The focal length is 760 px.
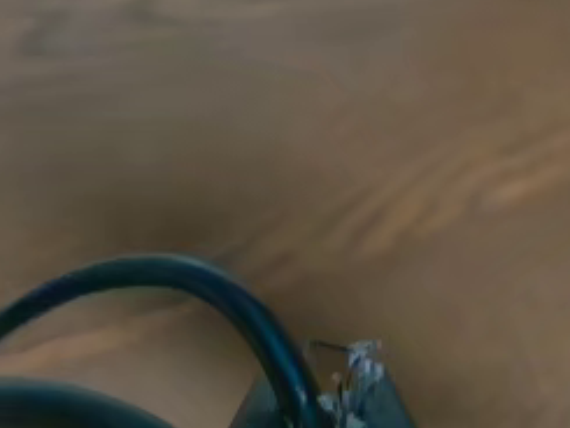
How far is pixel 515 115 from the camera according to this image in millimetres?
641

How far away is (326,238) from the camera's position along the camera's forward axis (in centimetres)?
55.7

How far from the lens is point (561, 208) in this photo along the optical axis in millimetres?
599

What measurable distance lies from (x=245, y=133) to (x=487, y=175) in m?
0.20

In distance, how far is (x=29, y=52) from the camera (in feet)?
1.98

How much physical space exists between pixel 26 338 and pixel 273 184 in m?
0.20

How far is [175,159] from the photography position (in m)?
0.57

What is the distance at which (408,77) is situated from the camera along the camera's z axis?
0.65 meters

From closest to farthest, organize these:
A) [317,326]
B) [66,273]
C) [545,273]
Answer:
[66,273] < [317,326] < [545,273]

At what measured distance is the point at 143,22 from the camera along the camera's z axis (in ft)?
2.08

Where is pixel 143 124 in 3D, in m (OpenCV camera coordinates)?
(-0.109, -0.070, 0.584)

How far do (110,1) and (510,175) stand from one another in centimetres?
36.7

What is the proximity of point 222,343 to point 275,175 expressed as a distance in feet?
0.46

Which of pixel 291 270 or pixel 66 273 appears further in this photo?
pixel 291 270

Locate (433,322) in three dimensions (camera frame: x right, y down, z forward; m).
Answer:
(0.106, 0.076, 0.535)

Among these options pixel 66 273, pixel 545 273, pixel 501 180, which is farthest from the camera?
pixel 501 180

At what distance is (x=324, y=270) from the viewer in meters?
0.54

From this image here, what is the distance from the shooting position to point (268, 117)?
60.4 cm

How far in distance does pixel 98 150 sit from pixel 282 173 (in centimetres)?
13.9

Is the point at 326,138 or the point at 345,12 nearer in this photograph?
the point at 326,138

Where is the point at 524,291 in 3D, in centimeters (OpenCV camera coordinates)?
(17.8, 5.8, 55.7)

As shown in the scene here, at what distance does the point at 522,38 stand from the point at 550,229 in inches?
7.95

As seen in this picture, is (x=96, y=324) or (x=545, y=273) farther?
(x=545, y=273)
